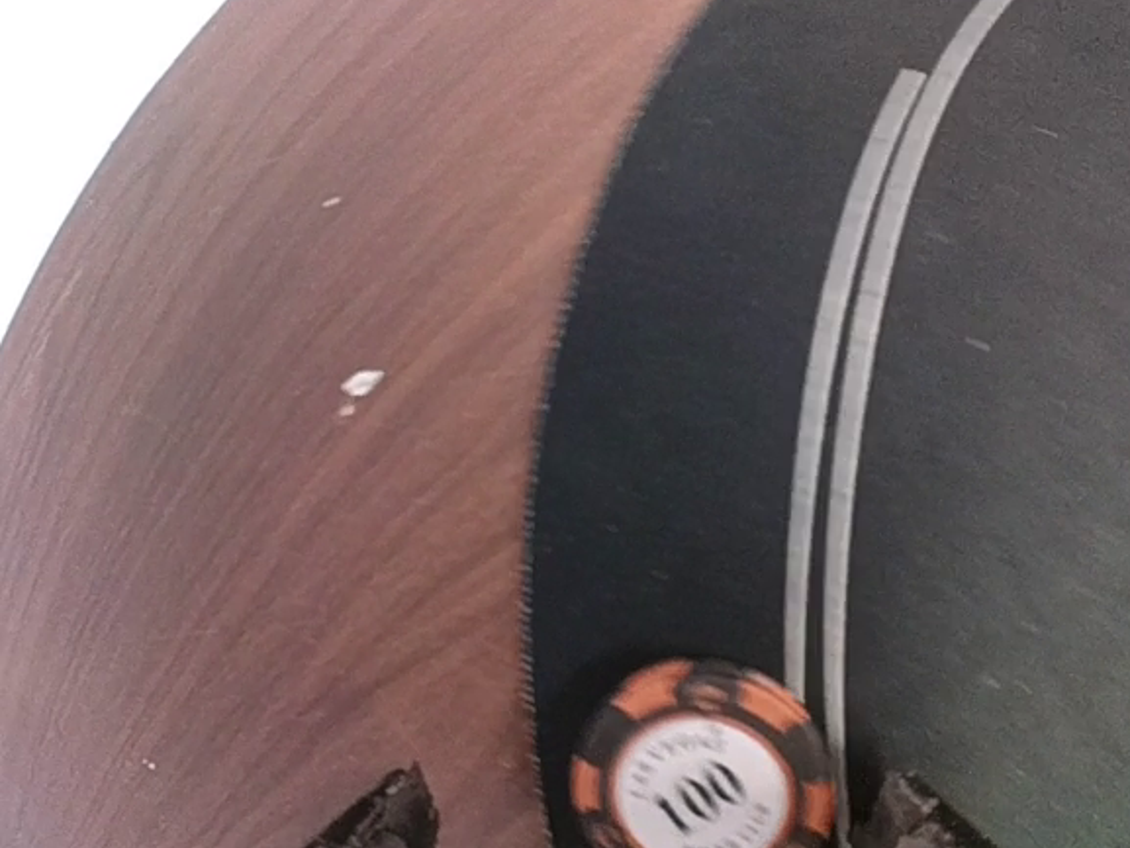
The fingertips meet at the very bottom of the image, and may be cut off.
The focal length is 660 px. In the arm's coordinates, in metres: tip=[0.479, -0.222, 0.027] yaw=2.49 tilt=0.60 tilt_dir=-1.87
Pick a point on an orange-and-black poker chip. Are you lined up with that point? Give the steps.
Orange-and-black poker chip: at (704, 782)
Where the gripper would land if lowered vertically: (651, 814)
Offset right in the picture ≈ 0.009 m
Offset up in the picture ≈ 0.005 m
Picture right, in the arm's axes = (cos(yaw), sin(yaw)) = (cos(2.49), sin(2.49)) = (-0.795, 0.606)
Picture up, in the arm's axes = (-sin(yaw), cos(yaw)) = (-0.606, -0.795)
Move = offset right × picture right + offset up × picture up = 0.009 × (-0.795, 0.606) + 0.005 × (-0.606, -0.795) = (-0.010, 0.001) m
Goal = tip + move = (0.479, -0.222) + (-0.010, 0.001) = (0.469, -0.221) m
Length of the move = √((-0.010)² + 0.001²) = 0.010 m
Lined up (within 0.02 m)? 0.010 < 0.02, so yes
